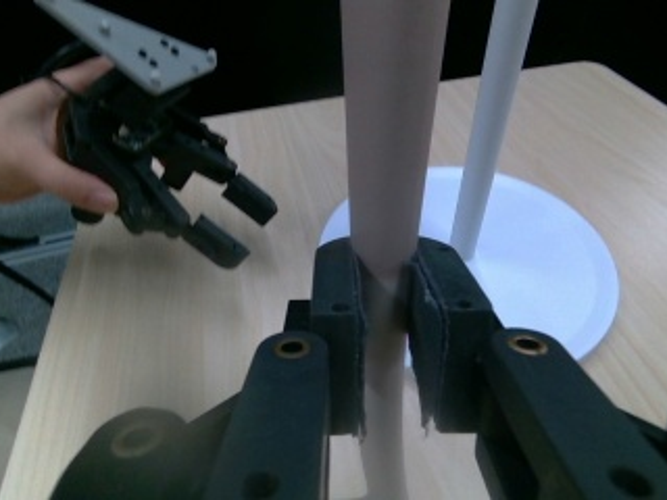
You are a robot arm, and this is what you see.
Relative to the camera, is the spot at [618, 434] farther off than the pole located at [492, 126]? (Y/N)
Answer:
N
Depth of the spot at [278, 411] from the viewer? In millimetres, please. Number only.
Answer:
56
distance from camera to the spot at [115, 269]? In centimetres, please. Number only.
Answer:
35.6
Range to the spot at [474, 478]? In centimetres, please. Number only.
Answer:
22.8
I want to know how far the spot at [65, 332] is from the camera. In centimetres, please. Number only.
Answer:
31.5
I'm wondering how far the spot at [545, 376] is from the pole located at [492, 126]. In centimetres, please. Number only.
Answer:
20.6
